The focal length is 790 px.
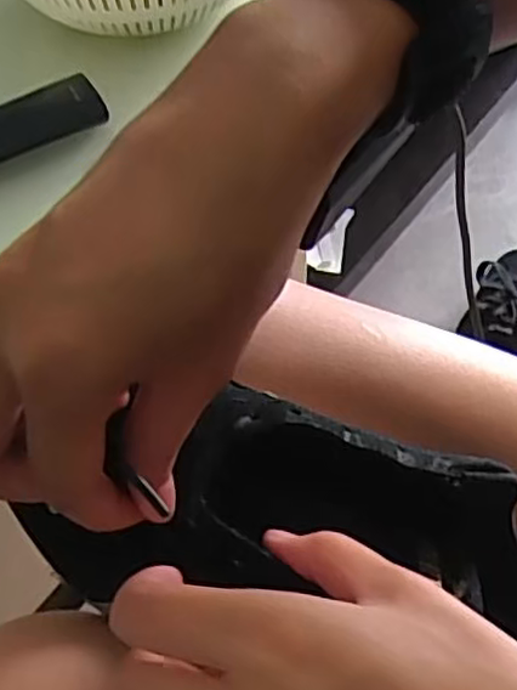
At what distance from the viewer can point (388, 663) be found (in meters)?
0.182

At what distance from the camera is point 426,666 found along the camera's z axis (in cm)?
18.2

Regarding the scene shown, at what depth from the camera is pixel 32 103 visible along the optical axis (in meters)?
0.436

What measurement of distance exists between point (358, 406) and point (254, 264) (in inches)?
6.11

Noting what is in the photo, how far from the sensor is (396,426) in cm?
32.8

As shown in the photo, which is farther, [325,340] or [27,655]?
[325,340]

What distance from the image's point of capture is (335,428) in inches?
10.78

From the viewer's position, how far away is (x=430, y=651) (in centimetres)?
18.6

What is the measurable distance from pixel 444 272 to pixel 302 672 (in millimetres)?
818

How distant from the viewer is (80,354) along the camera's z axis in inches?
7.02

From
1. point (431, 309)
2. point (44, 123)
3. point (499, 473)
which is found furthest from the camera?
point (431, 309)

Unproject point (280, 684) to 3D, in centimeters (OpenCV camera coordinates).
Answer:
(0.5, 7.9, 18.4)

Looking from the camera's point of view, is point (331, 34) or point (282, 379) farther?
point (282, 379)

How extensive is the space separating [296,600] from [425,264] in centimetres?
78.5

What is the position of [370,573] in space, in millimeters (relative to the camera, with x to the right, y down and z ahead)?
(32, 65, 222)

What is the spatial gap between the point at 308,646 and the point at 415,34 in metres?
0.151

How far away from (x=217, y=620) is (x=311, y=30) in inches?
5.73

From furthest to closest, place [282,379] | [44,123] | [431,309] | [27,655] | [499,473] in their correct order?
[431,309], [44,123], [282,379], [499,473], [27,655]

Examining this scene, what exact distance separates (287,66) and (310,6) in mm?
20

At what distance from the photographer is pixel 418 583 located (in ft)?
0.709

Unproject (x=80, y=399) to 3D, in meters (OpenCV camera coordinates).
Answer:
(-0.041, 0.013, 0.185)

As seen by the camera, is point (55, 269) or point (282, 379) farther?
point (282, 379)

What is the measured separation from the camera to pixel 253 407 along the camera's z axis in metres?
0.279
